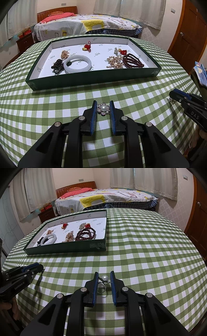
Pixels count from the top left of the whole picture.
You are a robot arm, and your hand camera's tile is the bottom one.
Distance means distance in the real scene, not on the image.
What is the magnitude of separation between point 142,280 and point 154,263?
0.051 m

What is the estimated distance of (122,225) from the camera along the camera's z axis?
26.0cm

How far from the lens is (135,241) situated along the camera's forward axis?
19.9 centimetres

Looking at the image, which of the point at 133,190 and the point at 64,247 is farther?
the point at 133,190

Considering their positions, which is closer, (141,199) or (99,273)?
(99,273)

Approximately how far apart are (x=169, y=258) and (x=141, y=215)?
0.272 m

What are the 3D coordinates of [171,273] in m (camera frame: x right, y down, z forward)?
(0.146, 0.042, 0.124)

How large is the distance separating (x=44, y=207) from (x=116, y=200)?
2070 mm

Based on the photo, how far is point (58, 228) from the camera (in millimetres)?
306

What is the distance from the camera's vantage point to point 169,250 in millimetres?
166

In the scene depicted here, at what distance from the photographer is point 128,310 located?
50mm

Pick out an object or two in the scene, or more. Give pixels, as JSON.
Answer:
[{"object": "pearl ring", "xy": [103, 282]}]

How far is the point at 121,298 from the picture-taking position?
6.8 centimetres

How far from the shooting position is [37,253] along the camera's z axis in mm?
203

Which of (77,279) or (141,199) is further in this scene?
(141,199)

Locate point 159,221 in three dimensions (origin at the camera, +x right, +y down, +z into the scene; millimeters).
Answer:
(261, -157, 286)

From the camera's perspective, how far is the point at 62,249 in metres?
0.183

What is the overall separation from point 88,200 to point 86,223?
1.193 feet
